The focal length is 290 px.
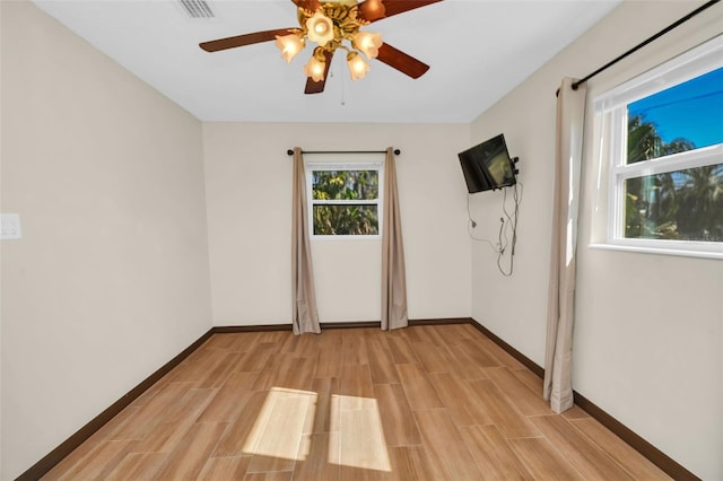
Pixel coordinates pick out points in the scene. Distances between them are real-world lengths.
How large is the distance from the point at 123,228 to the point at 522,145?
3336 millimetres

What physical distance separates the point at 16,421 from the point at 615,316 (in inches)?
127

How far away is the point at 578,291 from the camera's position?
1963mm

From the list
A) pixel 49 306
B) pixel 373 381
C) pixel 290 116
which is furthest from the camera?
pixel 290 116

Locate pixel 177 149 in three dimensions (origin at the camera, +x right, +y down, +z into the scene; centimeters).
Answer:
(-184, -91, 292)

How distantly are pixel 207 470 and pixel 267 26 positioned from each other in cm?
254

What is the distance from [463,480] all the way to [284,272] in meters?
2.70

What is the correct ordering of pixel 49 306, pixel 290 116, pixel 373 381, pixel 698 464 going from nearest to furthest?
1. pixel 698 464
2. pixel 49 306
3. pixel 373 381
4. pixel 290 116

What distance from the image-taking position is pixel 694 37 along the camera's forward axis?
51.7 inches

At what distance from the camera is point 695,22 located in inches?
51.1

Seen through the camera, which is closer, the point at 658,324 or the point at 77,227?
the point at 658,324

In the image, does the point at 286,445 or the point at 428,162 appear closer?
the point at 286,445

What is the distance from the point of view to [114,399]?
202 cm

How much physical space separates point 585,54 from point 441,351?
2624 mm

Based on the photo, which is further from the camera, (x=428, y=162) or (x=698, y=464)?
(x=428, y=162)

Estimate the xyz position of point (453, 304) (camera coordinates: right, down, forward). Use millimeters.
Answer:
(1175, 815, 3715)

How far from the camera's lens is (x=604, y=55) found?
1768mm

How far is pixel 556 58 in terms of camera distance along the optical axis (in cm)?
216

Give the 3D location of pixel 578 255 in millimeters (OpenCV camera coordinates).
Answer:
(1462, 102, 1956)

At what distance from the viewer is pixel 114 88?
212 cm

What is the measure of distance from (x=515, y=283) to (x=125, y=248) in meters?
3.31

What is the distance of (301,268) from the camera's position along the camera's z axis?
3445mm

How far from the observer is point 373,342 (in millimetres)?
3184
